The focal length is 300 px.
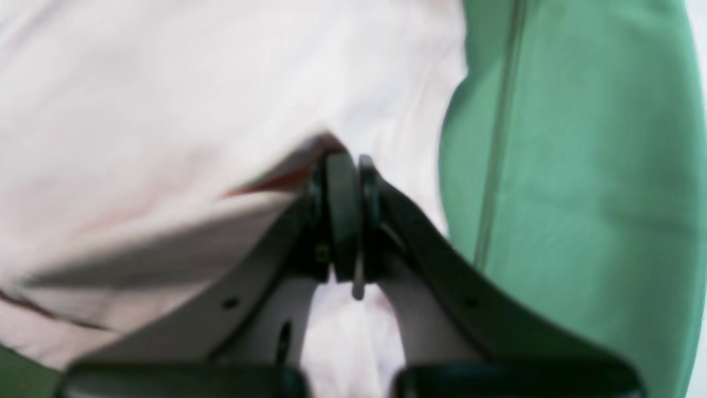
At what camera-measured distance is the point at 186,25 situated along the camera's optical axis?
0.692 feet

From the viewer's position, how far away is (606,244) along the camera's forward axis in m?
0.218

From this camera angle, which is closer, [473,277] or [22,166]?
[473,277]

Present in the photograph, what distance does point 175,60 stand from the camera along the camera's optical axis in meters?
0.207

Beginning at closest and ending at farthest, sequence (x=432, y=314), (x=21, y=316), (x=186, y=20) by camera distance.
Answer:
(x=432, y=314)
(x=21, y=316)
(x=186, y=20)

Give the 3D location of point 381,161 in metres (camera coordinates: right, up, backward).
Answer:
(0.019, 0.027, -0.211)

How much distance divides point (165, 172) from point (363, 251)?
16.3 cm

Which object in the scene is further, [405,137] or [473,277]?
[405,137]

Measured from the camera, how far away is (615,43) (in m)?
0.239

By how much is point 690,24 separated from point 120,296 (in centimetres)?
46.6

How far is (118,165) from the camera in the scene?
19.5 cm

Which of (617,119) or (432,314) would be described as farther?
(617,119)

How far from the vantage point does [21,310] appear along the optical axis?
0.163 m

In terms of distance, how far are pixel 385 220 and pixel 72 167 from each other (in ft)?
0.710

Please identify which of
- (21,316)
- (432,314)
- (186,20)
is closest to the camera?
(432,314)

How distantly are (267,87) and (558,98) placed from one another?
8.53 inches

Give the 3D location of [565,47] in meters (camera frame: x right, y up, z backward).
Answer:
(0.165, 0.119, -0.235)

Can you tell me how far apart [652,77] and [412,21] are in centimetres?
19.8

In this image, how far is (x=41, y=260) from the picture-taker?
0.162 metres

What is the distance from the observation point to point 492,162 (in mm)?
218

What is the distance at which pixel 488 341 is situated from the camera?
4.9 cm

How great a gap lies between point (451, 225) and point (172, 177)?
0.620 feet

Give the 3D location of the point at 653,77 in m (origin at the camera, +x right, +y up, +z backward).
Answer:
(0.239, 0.098, -0.238)
